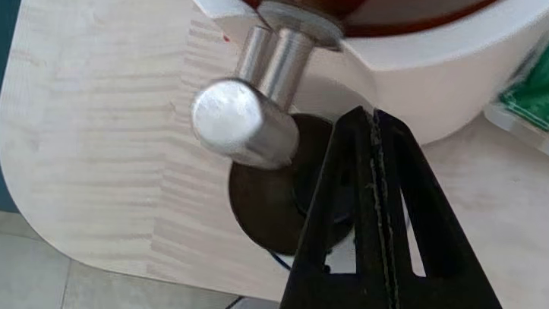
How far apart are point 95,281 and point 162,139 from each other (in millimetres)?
952

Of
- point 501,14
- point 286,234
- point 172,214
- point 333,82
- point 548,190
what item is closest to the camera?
point 501,14

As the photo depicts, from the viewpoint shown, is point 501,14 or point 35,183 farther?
point 35,183

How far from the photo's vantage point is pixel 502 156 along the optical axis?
0.375 meters

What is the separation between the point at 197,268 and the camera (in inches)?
17.24

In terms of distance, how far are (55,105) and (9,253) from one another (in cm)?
103.7

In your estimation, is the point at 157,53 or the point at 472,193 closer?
the point at 472,193

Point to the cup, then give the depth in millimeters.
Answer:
(269,206), 252 millimeters

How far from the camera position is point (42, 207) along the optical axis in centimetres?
48.4

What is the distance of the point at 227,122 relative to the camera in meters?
0.161

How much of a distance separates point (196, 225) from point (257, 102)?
29.9 cm

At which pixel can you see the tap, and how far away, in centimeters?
[246,123], 16.0 centimeters

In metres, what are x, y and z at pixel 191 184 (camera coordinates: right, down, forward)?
(-0.073, 0.026, 0.448)

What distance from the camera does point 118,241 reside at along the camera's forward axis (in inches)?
18.18

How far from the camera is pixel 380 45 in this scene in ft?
0.536

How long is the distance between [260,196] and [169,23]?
0.281m

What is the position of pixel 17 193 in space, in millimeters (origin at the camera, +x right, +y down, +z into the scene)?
(-245, 37, 494)

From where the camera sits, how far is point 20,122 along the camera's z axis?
50.4 centimetres

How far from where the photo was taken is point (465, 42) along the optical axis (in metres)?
0.155
